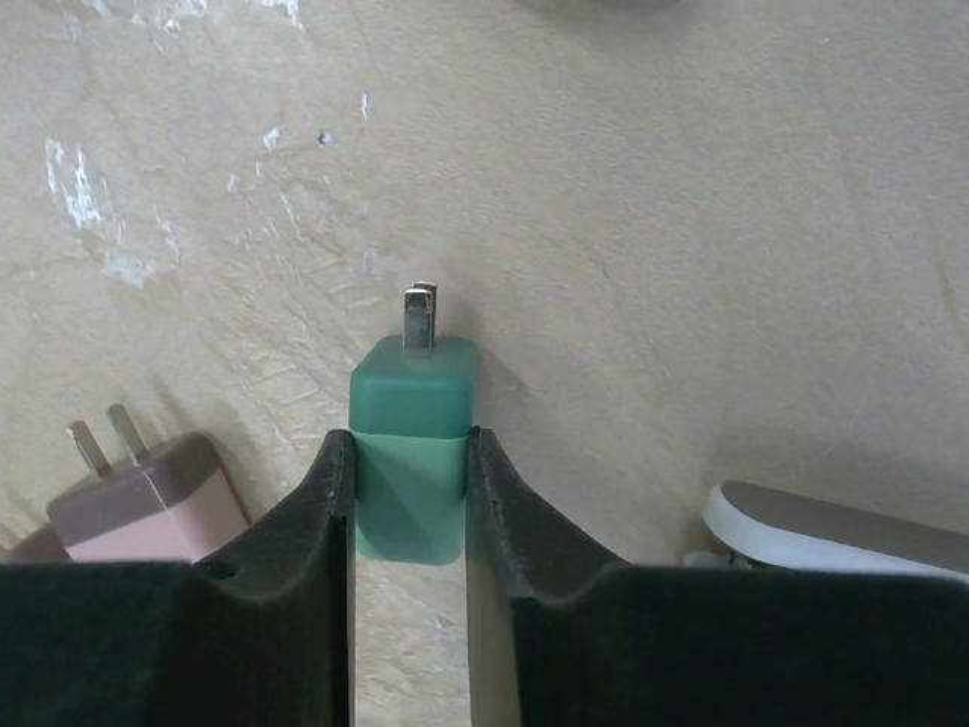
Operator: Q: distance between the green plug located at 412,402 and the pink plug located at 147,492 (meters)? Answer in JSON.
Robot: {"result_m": 0.081}
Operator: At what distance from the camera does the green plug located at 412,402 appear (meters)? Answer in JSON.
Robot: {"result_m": 0.132}
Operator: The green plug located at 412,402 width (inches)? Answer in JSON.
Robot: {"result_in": 1.0}
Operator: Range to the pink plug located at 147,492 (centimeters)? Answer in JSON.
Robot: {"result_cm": 16.8}
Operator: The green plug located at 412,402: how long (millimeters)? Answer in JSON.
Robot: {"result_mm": 60}
